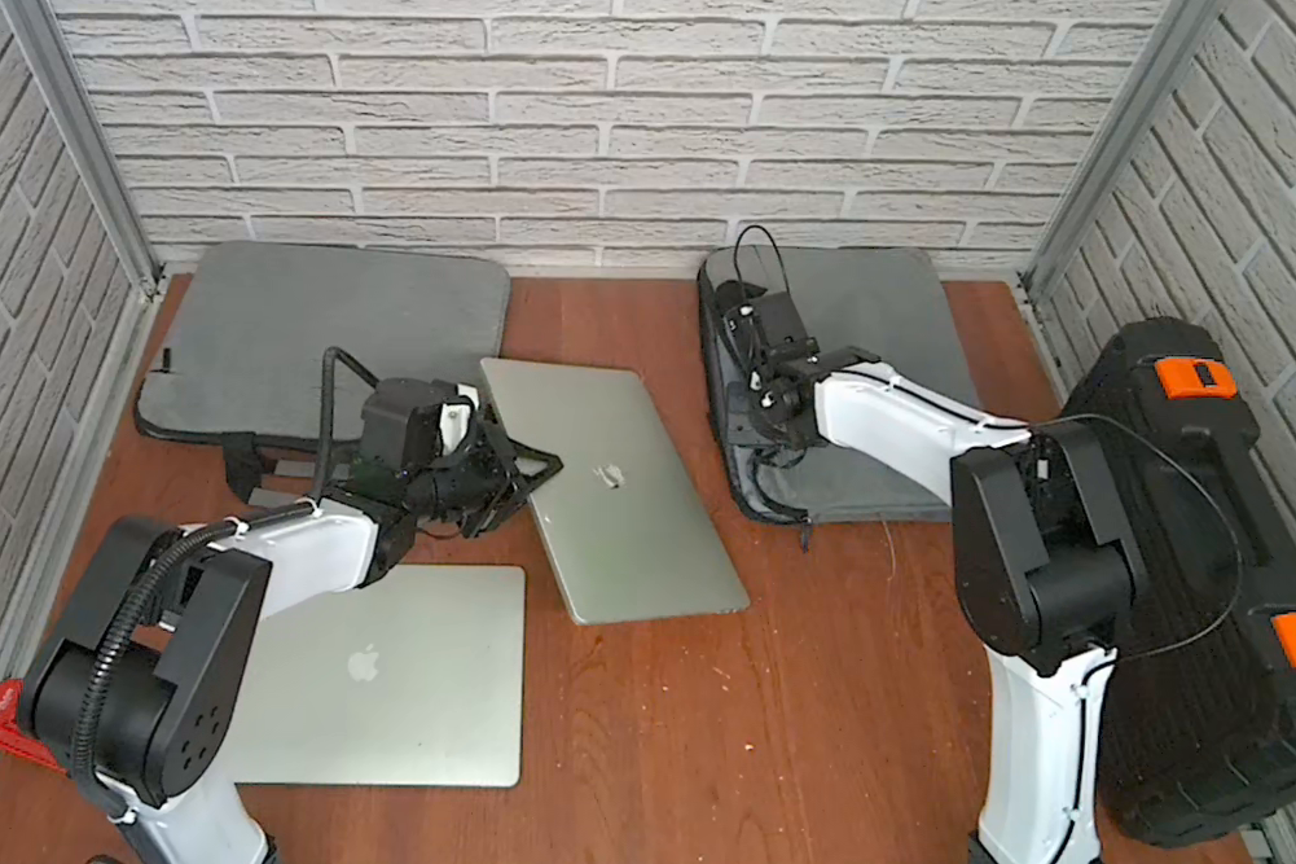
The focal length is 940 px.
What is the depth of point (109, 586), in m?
0.502
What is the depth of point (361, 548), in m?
0.681
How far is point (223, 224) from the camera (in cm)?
121.9
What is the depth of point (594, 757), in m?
0.852
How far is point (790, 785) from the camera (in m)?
0.837
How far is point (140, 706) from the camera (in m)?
0.469
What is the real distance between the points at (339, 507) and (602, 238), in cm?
64.3
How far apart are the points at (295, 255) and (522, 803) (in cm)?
73.1
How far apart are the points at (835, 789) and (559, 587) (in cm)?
30.9
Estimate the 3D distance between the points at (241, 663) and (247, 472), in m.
0.538
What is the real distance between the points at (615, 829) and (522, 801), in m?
0.085
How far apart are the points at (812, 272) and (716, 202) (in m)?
0.158
